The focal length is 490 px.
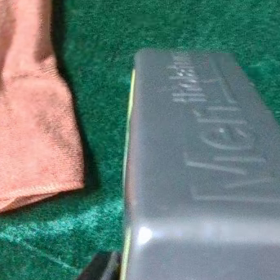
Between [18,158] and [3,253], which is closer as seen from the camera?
[18,158]

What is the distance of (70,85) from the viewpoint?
326 millimetres

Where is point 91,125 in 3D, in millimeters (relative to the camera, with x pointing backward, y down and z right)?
(-327, -10, -31)

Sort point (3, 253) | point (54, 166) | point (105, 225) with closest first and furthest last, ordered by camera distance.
point (54, 166) < point (105, 225) < point (3, 253)

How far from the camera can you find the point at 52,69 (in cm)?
31.4

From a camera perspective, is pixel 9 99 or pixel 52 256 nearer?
pixel 9 99

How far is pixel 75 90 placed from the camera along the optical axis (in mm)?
326

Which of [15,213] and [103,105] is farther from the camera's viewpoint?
[15,213]

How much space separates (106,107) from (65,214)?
0.083m

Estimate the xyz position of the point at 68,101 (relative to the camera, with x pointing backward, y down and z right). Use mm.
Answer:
(-322, -24, -46)

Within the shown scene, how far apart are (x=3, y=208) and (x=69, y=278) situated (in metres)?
0.070

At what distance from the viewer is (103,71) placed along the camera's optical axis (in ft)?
1.041

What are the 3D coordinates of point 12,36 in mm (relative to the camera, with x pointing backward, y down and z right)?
(-304, -61, -75)

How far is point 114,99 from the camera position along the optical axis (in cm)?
31.9

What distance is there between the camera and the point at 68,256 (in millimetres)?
354

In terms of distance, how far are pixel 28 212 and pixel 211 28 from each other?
17.9cm

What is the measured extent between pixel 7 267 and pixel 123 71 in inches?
8.60

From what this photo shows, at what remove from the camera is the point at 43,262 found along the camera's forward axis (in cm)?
36.0

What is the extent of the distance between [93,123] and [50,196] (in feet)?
0.204

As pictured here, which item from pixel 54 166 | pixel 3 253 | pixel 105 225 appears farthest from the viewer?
pixel 3 253

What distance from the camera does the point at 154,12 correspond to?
30.1 cm

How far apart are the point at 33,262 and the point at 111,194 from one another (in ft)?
0.271

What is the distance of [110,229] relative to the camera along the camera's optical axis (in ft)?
1.113
